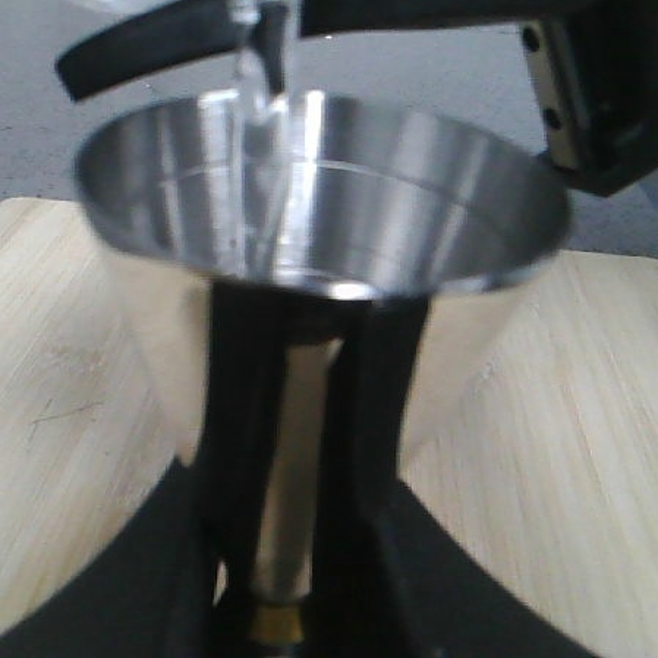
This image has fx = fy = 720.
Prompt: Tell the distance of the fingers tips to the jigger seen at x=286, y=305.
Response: 0.069m, roughly.

